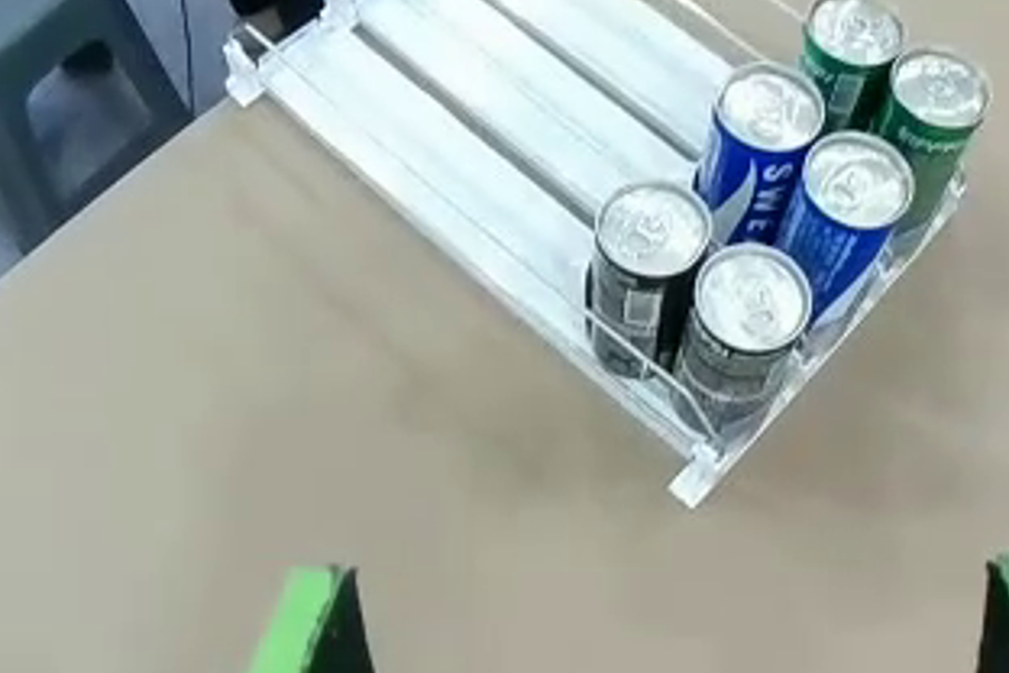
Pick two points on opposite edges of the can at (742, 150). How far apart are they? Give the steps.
Physical span: about 4.6 cm
Edges: (709, 137), (798, 174)
Span in the image = sqrt((798 - 709)^2 + (174 - 137)^2) = 96 px
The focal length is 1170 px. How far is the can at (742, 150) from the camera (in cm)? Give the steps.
Depth = focal length * physical span / span in the image = 1170 * 4.6 / 96 = 56.1 cm
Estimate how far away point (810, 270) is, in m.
0.557
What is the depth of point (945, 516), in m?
0.595
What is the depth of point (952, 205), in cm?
68.7
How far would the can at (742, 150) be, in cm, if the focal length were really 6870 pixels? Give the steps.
Depth = focal length * physical span / span in the image = 6870 * 4.6 / 96 = 329.2 cm
